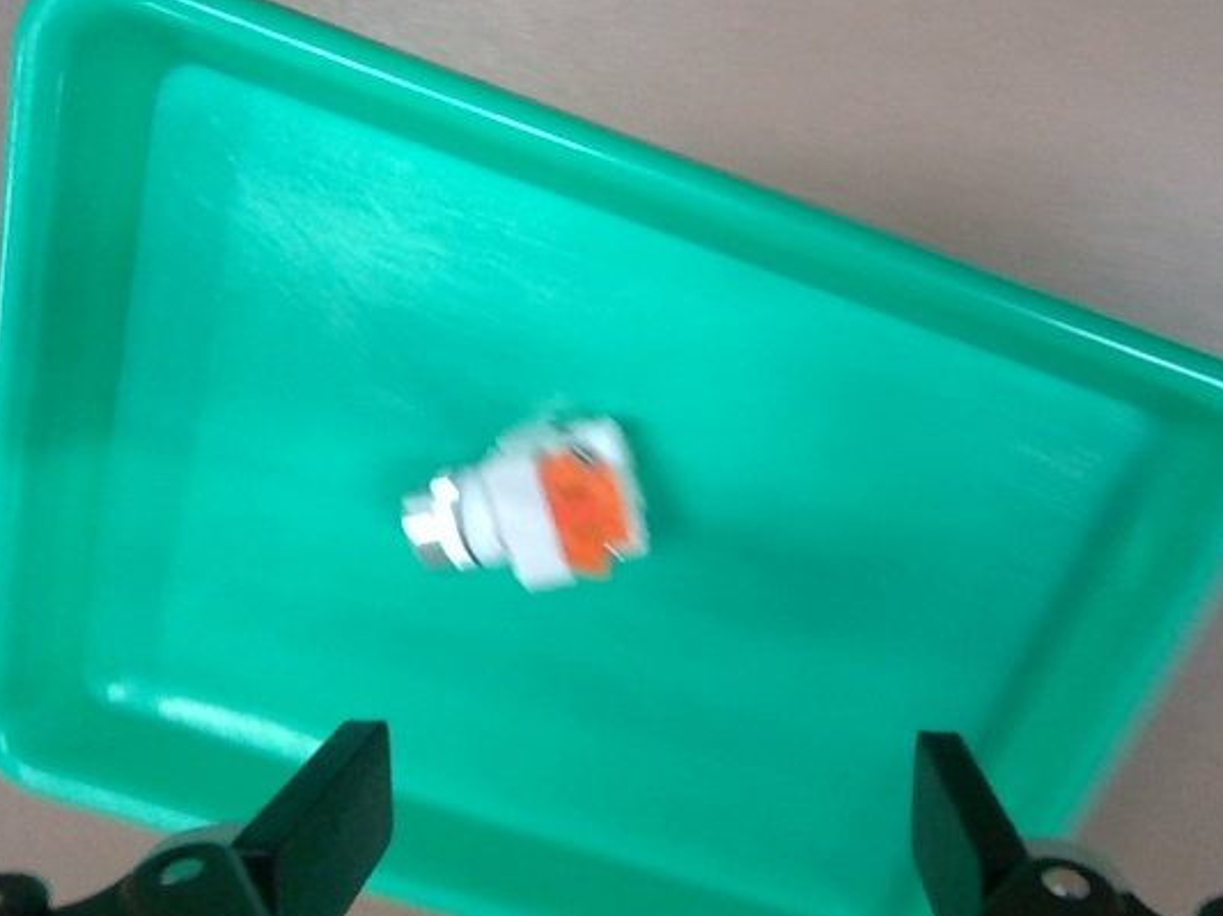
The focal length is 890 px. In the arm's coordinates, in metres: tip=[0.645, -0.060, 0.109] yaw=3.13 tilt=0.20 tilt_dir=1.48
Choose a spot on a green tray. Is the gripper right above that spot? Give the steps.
Green tray: at (306, 258)
Where the gripper would land: (680, 545)
Offset right in the picture ~ -0.102 m
Offset up in the picture ~ 0.090 m
Picture right, in the arm's axes = (cos(yaw), sin(yaw)) = (cos(3.13), sin(3.13)) = (-1.000, 0.012)
Picture up, in the arm's axes = (-sin(yaw), cos(yaw)) = (-0.012, -1.000)
Move = offset right * picture right + offset up * picture up = -0.102 * (-1.000, 0.012) + 0.090 * (-0.012, -1.000) = (0.101, -0.091) m
New position = tip + move = (0.645, -0.060) + (0.101, -0.091) = (0.746, -0.151) m
Length of the move = sqrt(0.101**2 + (-0.091)**2) = 0.136 m
Lined up (within 0.02 m)? 0.136 >= 0.02, so no
